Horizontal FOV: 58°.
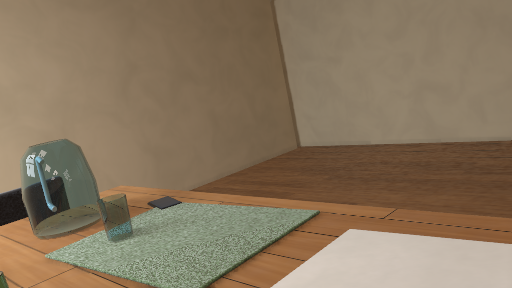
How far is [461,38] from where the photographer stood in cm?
456.1

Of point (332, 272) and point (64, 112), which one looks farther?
point (64, 112)

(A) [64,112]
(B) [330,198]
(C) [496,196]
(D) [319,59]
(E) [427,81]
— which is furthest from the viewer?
(D) [319,59]

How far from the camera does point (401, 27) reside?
16.306 ft

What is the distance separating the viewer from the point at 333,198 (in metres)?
3.772

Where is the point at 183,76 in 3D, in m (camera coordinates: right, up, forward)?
(-0.799, 0.744, 5.088)

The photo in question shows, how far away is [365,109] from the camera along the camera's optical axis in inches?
218.23

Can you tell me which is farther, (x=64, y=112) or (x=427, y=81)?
(x=427, y=81)

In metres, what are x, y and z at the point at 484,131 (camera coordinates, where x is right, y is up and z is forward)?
(2.290, 0.125, 4.625)

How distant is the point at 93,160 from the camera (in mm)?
4364

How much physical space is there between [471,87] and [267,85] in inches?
95.88

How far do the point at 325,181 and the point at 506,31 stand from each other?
2169mm

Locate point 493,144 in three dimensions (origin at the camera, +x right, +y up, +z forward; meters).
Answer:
(2.292, -0.005, 4.453)

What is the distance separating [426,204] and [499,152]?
140.3 cm

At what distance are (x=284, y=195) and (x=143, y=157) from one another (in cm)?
155.6

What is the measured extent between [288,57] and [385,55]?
1443 millimetres

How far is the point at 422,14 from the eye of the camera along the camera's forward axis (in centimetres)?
477.5

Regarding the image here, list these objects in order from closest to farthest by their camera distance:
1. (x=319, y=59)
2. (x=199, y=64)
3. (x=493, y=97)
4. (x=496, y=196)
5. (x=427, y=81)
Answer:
(x=496, y=196) → (x=493, y=97) → (x=427, y=81) → (x=199, y=64) → (x=319, y=59)

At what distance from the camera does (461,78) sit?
183.32 inches

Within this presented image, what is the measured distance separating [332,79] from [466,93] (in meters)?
1.643

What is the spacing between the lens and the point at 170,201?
1.413 m

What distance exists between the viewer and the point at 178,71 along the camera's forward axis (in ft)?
16.551
